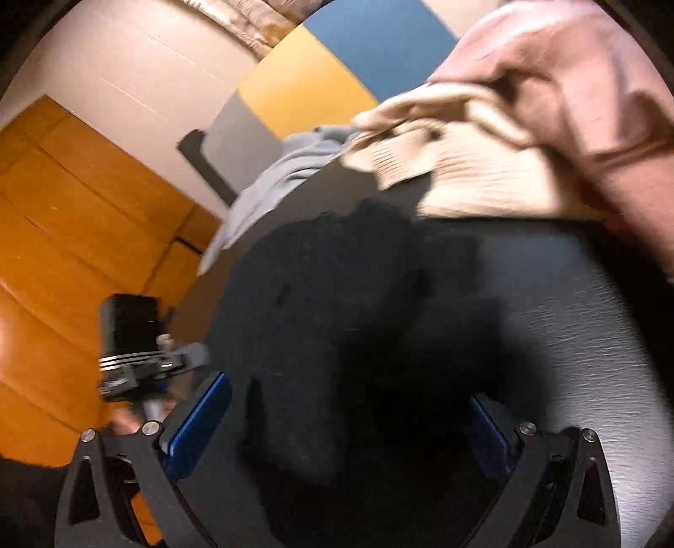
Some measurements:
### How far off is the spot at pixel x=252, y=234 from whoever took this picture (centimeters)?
52.5 cm

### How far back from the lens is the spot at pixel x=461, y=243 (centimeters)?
15.5 cm

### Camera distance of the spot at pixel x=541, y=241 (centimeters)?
11.3 cm

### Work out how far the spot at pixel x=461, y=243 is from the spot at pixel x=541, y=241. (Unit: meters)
0.055 m

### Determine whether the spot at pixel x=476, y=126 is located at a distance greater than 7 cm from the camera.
yep

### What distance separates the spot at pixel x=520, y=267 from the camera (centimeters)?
11.8 cm

